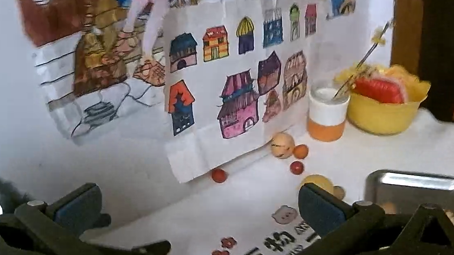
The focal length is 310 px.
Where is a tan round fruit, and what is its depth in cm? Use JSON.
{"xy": [281, 144], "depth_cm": 54.8}
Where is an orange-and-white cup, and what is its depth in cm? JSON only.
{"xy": [326, 119], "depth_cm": 56.4}
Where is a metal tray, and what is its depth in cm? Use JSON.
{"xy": [401, 192], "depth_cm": 42.9}
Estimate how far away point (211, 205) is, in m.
0.479
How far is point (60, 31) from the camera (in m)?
0.311
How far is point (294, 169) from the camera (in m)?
0.520
